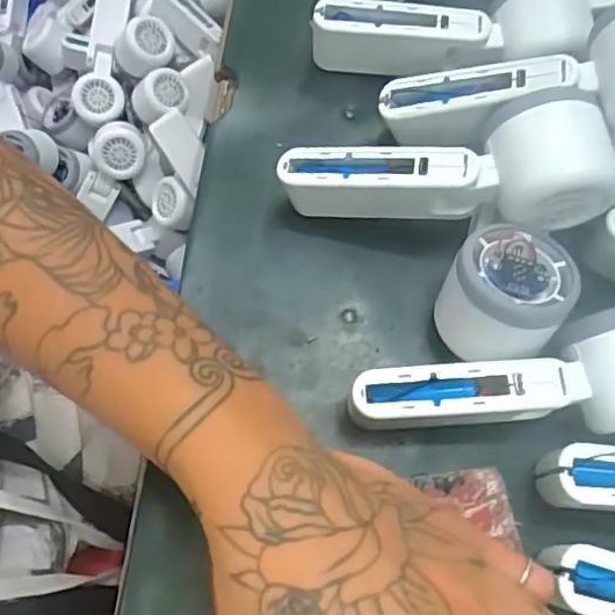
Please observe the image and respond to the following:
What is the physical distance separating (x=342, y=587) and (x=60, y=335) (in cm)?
14.1

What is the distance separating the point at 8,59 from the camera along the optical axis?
797mm

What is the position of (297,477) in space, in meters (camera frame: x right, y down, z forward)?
(-0.003, 0.061, 0.239)

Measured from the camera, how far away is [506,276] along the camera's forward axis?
1.010 ft

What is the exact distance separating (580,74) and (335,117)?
140 millimetres

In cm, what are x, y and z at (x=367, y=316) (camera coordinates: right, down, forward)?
(3.3, 0.4, 35.4)

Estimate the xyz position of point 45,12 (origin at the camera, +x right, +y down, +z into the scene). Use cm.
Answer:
(-34.6, -39.1, 84.1)

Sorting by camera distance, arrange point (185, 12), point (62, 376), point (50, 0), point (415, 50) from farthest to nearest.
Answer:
1. point (50, 0)
2. point (185, 12)
3. point (415, 50)
4. point (62, 376)

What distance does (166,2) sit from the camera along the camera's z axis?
0.725m

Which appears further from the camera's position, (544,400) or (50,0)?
(50,0)

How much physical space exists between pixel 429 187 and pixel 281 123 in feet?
0.370

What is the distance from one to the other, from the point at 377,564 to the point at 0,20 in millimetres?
852

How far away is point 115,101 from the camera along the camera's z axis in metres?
0.725

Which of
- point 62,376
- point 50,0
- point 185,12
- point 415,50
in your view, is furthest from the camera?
point 50,0

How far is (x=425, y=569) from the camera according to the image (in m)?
0.225

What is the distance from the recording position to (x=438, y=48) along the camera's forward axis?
372mm

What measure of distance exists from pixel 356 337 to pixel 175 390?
5.12 inches

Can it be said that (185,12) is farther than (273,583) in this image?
Yes

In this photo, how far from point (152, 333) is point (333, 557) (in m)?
0.107

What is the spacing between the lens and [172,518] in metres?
0.310

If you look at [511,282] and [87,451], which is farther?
[87,451]

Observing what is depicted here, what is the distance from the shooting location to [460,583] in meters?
0.227

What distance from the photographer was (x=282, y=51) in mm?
416
